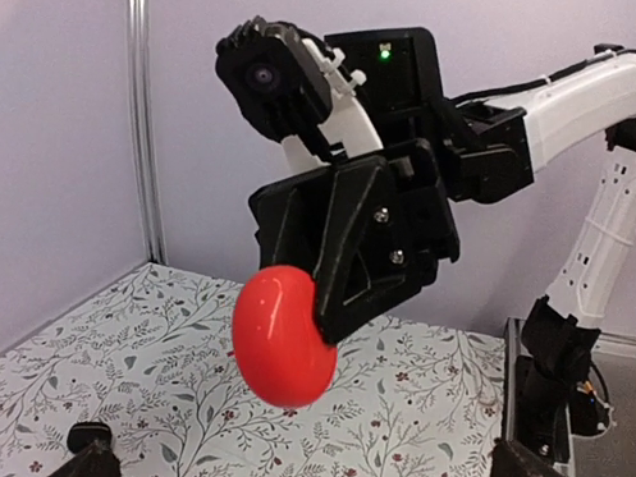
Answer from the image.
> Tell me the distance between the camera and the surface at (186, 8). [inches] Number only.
27.7
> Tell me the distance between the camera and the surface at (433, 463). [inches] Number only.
16.7
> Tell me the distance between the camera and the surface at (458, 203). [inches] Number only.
26.4
